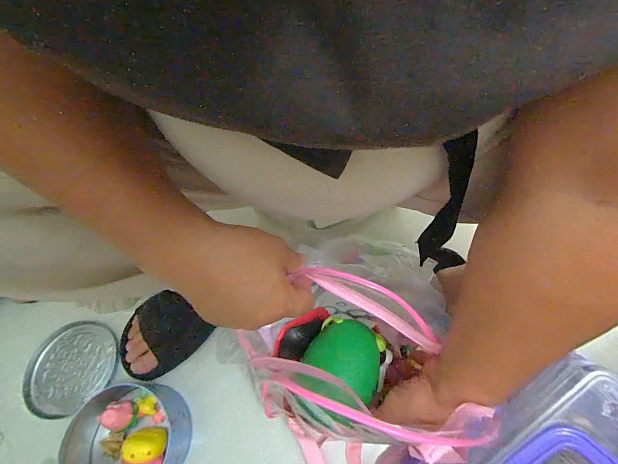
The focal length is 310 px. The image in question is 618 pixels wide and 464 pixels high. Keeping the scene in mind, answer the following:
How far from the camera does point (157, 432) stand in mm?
405

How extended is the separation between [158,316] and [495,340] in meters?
0.450

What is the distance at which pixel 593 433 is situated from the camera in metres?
0.269

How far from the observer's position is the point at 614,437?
0.861 ft

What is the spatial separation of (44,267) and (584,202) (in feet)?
1.233

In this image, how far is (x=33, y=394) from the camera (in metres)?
0.464

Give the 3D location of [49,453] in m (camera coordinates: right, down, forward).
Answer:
(-0.363, 0.310, 0.437)

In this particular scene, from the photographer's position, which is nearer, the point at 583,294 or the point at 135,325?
the point at 583,294

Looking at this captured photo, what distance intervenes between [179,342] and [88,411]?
13.4 cm

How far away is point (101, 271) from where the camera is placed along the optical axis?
295 mm

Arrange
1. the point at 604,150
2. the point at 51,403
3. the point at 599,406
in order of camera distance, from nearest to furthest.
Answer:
1. the point at 604,150
2. the point at 599,406
3. the point at 51,403

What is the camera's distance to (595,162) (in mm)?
146

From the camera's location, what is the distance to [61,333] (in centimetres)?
51.4

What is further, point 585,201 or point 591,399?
point 591,399

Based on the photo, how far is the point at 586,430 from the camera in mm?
272

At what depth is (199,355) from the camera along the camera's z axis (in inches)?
18.25

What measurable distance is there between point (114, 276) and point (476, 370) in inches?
13.08

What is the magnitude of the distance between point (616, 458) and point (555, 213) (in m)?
0.253

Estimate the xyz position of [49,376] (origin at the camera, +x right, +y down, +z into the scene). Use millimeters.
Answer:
(-398, 222, 479)

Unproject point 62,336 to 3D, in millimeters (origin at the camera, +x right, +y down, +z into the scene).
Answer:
(-403, 171, 511)

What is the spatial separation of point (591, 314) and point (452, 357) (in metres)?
0.133

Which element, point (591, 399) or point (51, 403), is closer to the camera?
point (591, 399)

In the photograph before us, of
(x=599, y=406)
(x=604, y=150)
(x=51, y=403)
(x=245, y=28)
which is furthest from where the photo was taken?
(x=51, y=403)
